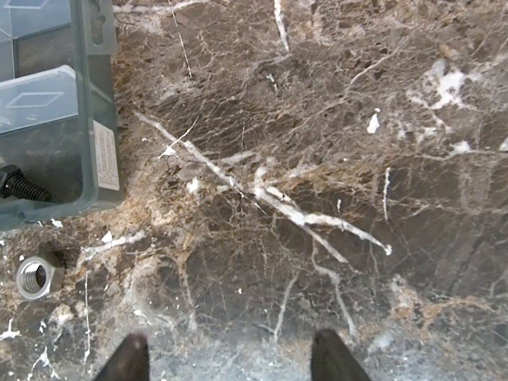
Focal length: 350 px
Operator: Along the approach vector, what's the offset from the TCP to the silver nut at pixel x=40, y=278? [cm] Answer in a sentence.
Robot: To be level with the silver nut at pixel x=40, y=278, the gripper must still advance 10.3 cm.
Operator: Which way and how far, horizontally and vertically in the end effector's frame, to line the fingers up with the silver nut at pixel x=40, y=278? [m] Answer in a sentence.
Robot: It's 0.118 m left and 0.078 m down in the gripper's frame.
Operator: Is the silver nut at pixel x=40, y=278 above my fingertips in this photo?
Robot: Yes.
